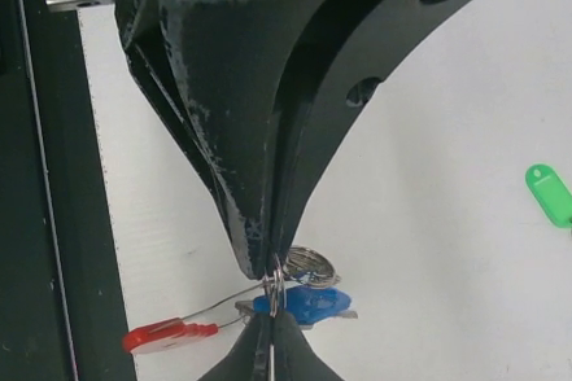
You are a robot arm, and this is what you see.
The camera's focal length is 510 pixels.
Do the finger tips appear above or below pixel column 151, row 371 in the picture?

above

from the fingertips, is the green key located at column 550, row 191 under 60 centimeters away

yes

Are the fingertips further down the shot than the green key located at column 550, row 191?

yes

